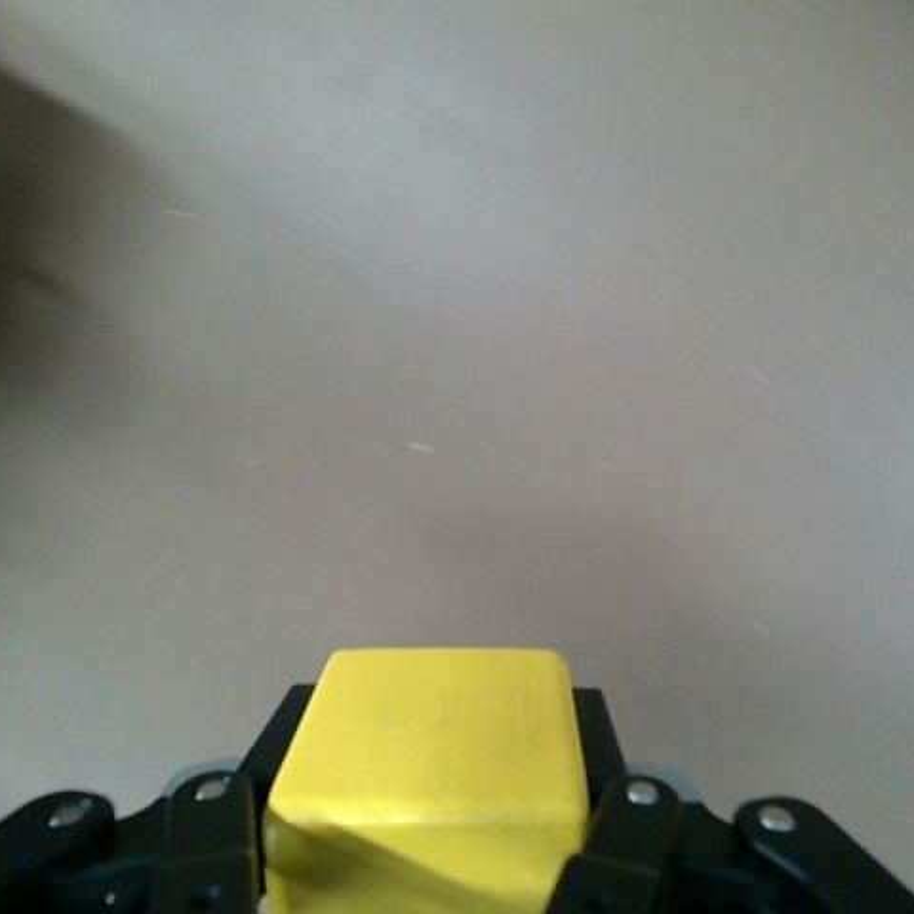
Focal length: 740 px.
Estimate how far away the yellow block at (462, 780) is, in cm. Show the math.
Physical span ~ 5.0 cm
Endpoints: (273, 780), (587, 780)
Span in pixels = 587 - 273 = 314 px
Distance from the camera = focal length * physical span / span in pixels = 740 * 5.0 / 314 = 11.8 cm
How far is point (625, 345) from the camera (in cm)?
40.5
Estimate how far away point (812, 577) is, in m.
0.417
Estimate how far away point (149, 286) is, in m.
0.422
